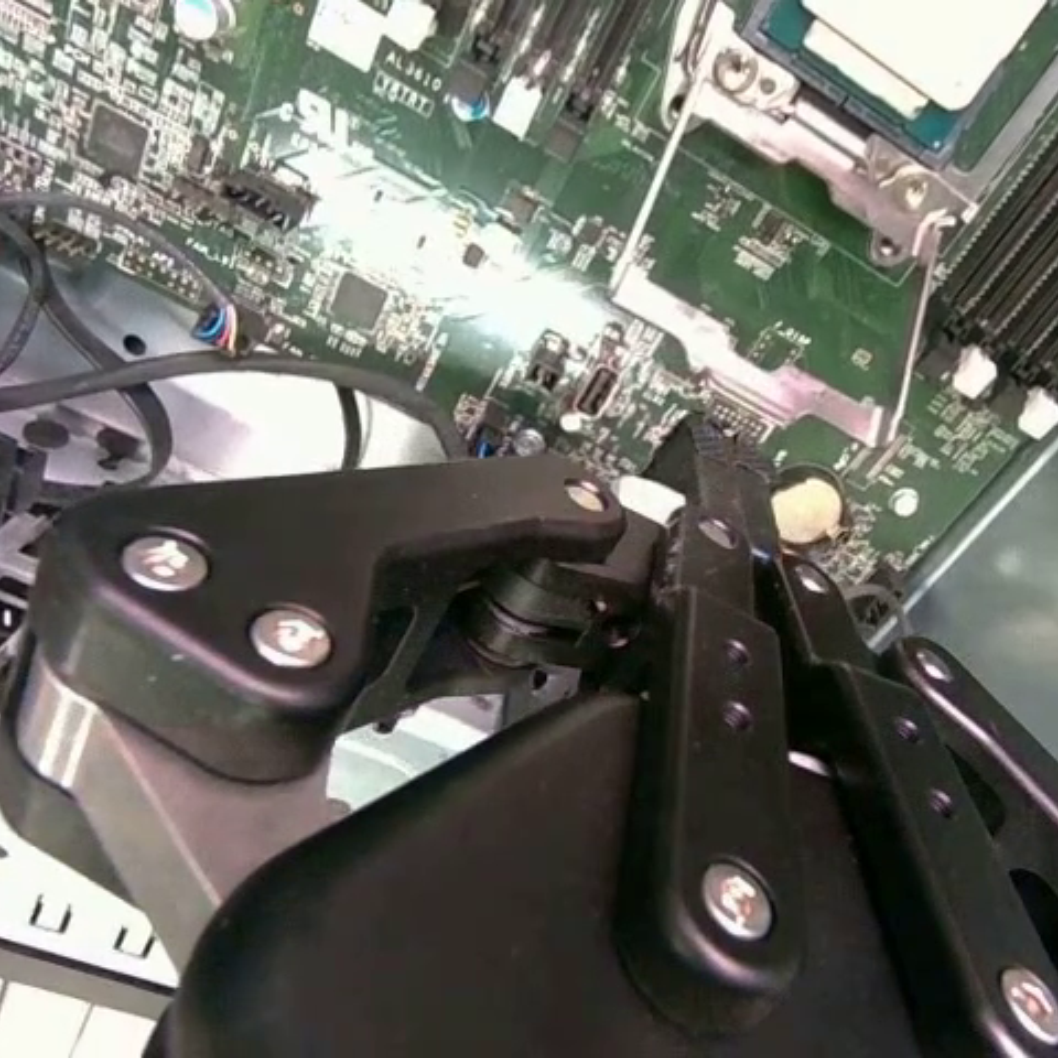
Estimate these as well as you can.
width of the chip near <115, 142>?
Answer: approx. 1.3 cm
